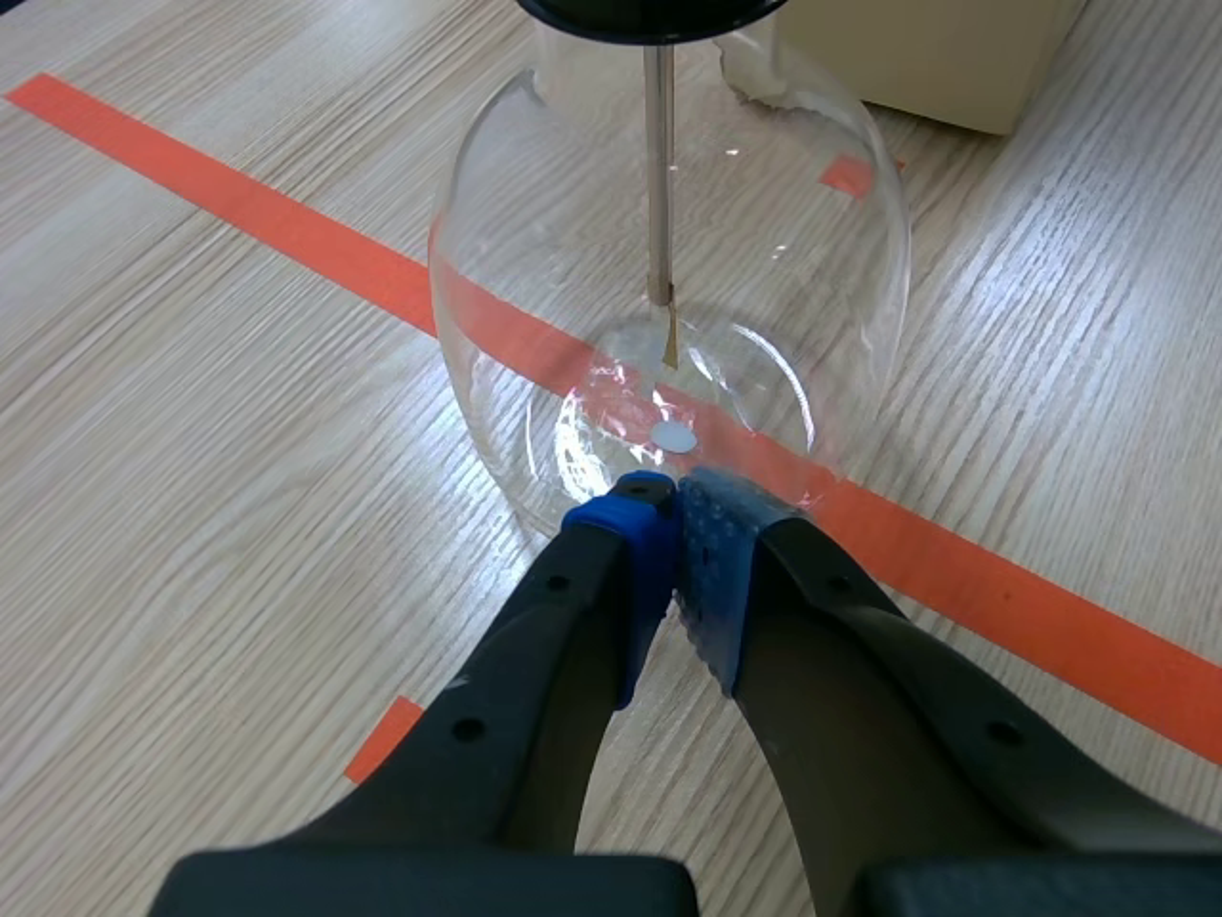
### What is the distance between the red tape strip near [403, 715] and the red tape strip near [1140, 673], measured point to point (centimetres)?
~16.0 centimetres

